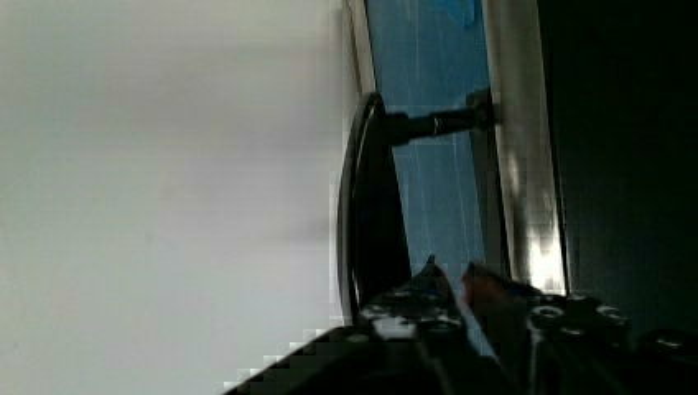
[request] Tell me the distance from the viewpoint to the point at (297, 361). Use inches. Tell me briefly.
[reply] 3.8 inches, roughly.
[request] From the camera, how far is the point at (384, 343), in inches? Tell me briefly.
[reply] I'd estimate 4.3 inches.
[request] I'd like the distance from the camera to the point at (504, 298). Use inches. Tell me briefly.
[reply] Estimated at 5.8 inches.
[request] Range to the point at (552, 310), in inches? Tell me briefly.
[reply] Around 5.1 inches.
[request] Please give distance of the point at (297, 361) from the point at (384, 343). Use inches. Tell me briefly.
[reply] I get 0.8 inches.
